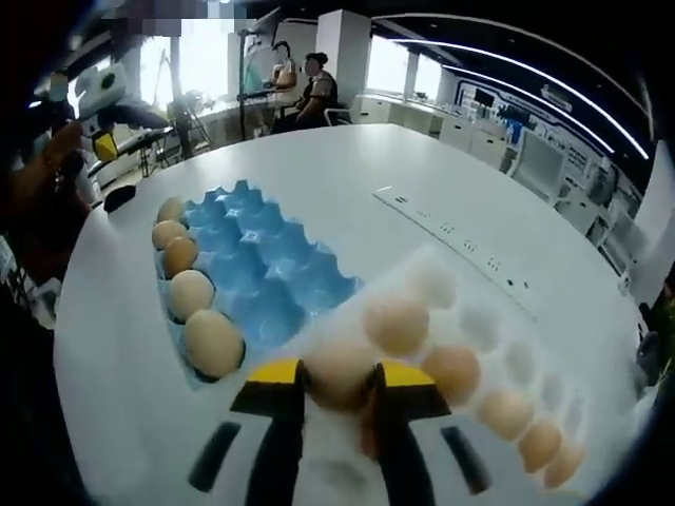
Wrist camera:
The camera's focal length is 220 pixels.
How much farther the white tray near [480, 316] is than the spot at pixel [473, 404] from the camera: 5 cm.
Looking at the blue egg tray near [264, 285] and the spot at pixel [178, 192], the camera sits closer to the blue egg tray near [264, 285].
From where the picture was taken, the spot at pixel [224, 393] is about 10 cm away.
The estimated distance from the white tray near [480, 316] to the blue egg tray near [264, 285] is 17 cm.
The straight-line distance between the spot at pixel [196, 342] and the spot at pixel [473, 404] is 17 cm.
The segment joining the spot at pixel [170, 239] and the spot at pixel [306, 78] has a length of 230 cm.
